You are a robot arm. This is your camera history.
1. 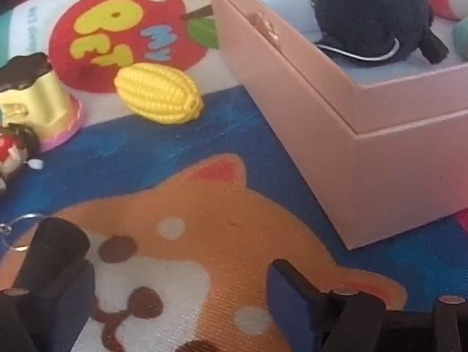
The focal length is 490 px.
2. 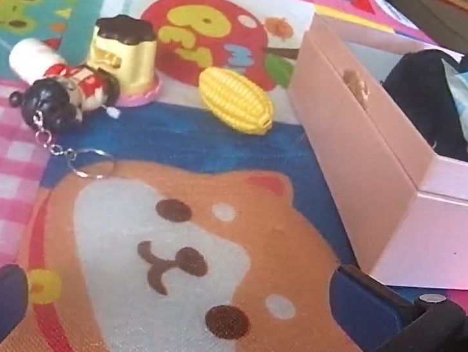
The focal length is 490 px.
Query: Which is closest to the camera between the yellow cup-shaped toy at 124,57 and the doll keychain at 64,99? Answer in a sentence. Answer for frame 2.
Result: Of the yellow cup-shaped toy at 124,57 and the doll keychain at 64,99, nearest the camera position is the doll keychain.
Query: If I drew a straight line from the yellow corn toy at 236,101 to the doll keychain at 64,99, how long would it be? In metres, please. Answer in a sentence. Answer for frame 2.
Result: The direct distance between the yellow corn toy at 236,101 and the doll keychain at 64,99 works out to 0.100 m.
